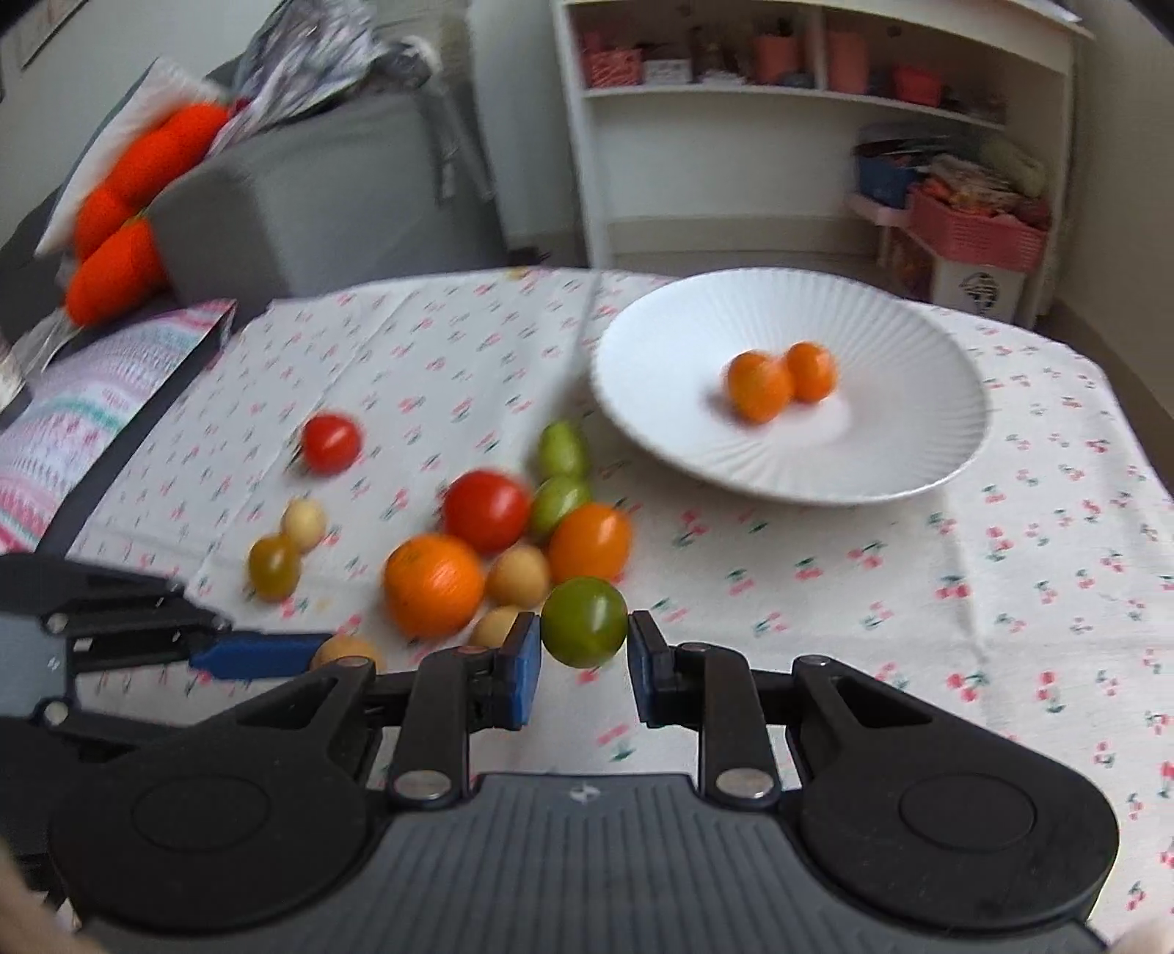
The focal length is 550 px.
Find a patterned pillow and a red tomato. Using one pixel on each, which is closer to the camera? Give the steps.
Patterned pillow: pixel (136, 365), depth ≈ 39.6 cm
Red tomato: pixel (486, 505), depth ≈ 22.9 cm
Depths: 22.9 < 39.6
Closer to the camera: red tomato
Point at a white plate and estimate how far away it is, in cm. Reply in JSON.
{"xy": [907, 419], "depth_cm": 24.5}
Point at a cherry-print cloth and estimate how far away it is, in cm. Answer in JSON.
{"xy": [1012, 594], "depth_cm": 18.4}
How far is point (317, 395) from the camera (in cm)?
37.3
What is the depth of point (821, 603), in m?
0.205
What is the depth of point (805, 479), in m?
0.219
